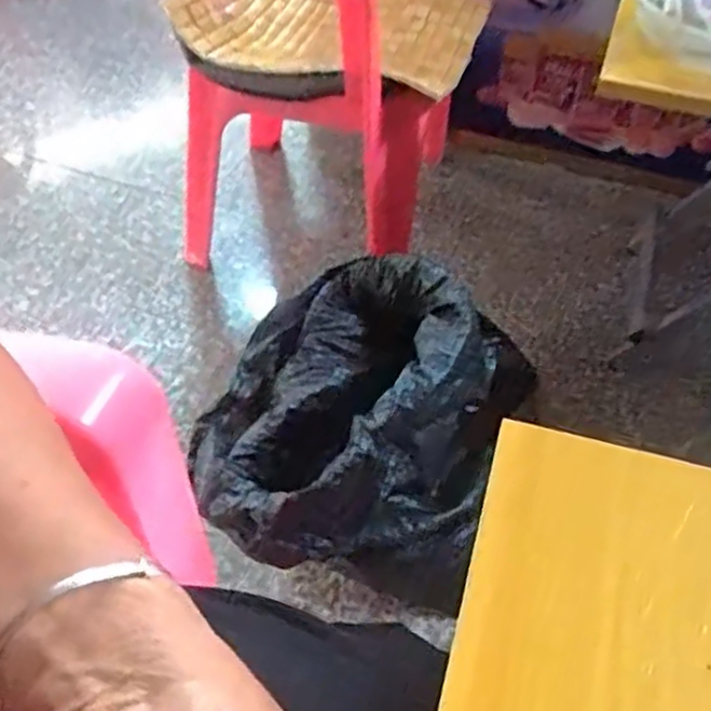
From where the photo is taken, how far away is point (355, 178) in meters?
1.35

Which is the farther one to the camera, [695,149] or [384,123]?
[695,149]

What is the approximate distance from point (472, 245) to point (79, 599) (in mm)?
1101

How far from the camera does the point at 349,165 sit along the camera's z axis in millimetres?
1373

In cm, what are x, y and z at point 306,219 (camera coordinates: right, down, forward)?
(-8.0, -23.1, 129.8)

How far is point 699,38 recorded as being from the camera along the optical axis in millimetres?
602

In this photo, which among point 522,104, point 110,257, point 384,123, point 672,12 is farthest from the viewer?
point 522,104

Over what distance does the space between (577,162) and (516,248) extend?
263 mm

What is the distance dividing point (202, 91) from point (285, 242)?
0.33 metres

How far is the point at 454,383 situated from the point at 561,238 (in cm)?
70.1

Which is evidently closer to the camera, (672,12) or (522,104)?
(672,12)

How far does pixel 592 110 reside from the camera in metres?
1.30

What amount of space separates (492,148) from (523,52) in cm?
18.8

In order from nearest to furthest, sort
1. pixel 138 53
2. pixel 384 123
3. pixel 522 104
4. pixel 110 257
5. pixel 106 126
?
pixel 384 123, pixel 110 257, pixel 522 104, pixel 106 126, pixel 138 53

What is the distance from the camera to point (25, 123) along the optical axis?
1.49 meters

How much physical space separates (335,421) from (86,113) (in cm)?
110.4

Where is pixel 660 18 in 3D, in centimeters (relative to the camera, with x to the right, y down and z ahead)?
(25.1, -27.7, 61.0)

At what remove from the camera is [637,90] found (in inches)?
23.67

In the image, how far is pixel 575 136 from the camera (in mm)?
1363

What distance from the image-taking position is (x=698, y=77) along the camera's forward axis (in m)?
0.60

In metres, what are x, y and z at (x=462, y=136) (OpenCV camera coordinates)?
(0.202, -0.412, 1.420)

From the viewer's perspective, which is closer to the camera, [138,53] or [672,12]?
[672,12]

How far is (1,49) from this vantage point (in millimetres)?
1658
